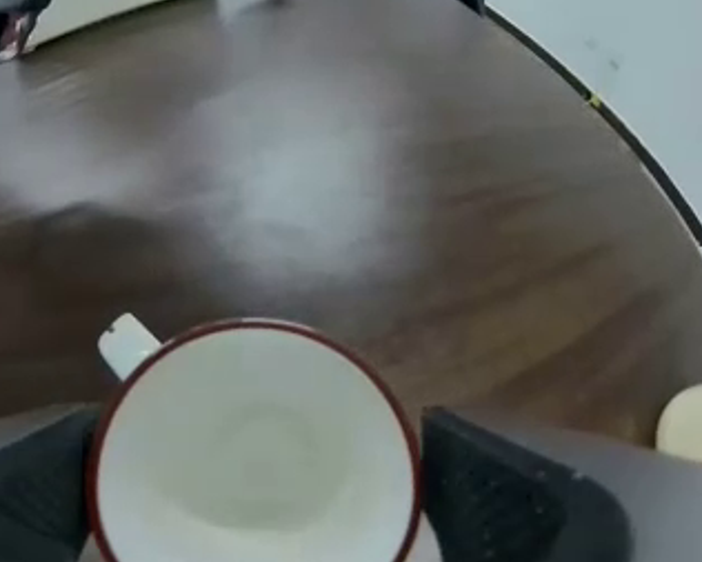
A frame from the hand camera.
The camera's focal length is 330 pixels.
**Question:** Judging by depth only, is point (374, 134) nearer to the viewer than point (341, 238)?
A. No B. Yes
**Answer:** A

**Question:** Let me know the depth of point (52, 76).
A. 84.2 cm B. 23.0 cm C. 12.0 cm D. 44.0 cm
**Answer:** B

**Question:** checking depth order, point (81, 49) or point (25, 98) nearer the camera?
A. point (81, 49) B. point (25, 98)
**Answer:** B

**Question:** Can you measure point (398, 196) to point (81, 49)?
A. 65.8 cm B. 41.4 cm
**Answer:** B

